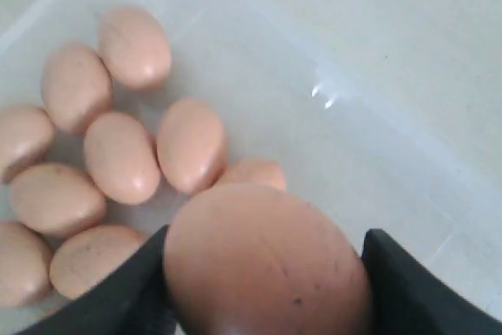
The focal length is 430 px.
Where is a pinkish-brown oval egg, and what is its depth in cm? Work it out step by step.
Pixel: (75, 89)
Edge pixels: (51, 54), (95, 117)
Apparent size = √((95 − 51)² + (117 − 54)²) = 77 px
Real size ≈ 4.7 cm
Distance from the camera = focal length × real size / apparent size = 430 × 4.7 / 77 = 26.2 cm
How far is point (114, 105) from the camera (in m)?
0.29
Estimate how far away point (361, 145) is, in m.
0.29
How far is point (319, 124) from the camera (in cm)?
29.4
